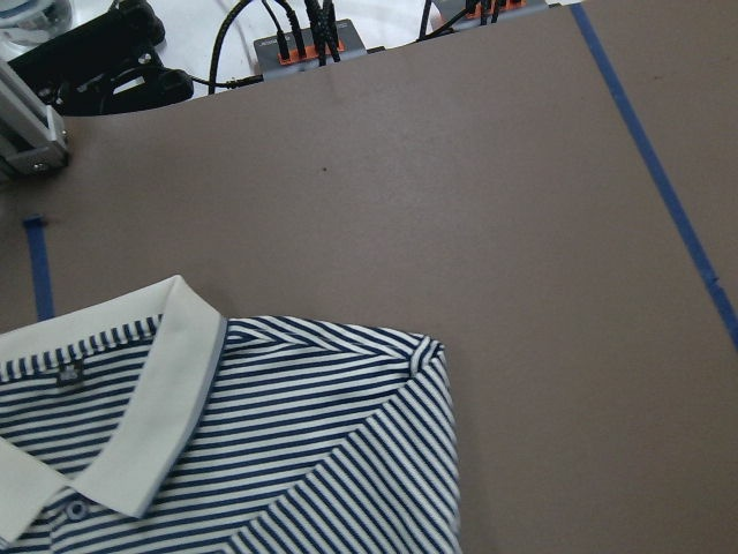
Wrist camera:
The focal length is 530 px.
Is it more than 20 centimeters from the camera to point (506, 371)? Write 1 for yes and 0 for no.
1
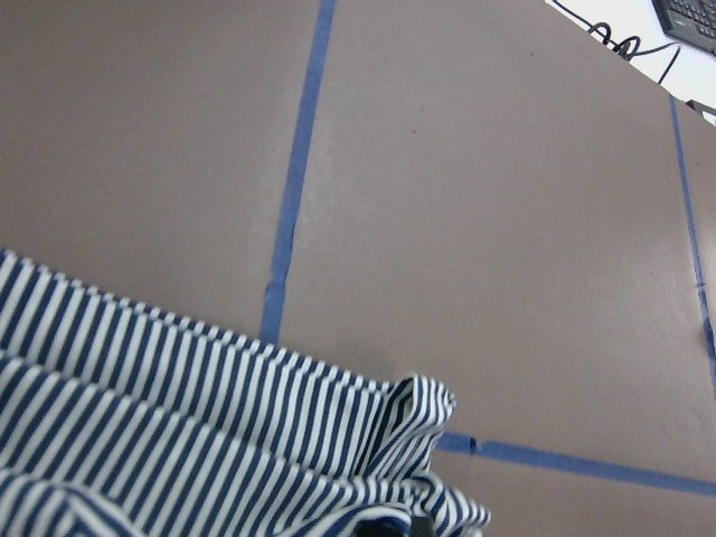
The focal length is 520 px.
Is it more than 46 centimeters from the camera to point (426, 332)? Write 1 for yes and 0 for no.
0
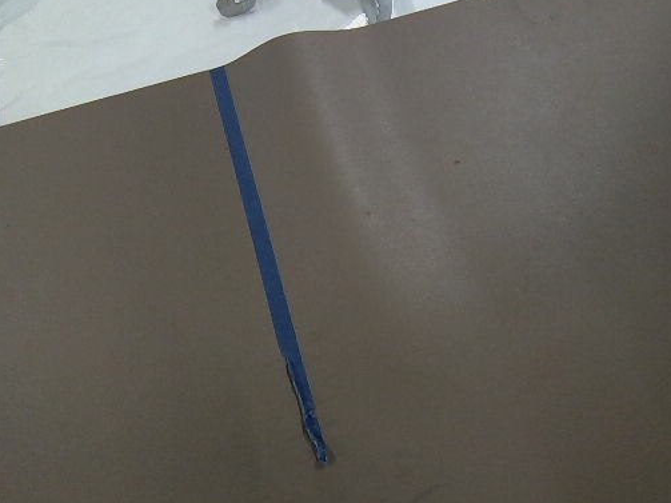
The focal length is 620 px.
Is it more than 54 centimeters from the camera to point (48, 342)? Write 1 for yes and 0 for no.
0
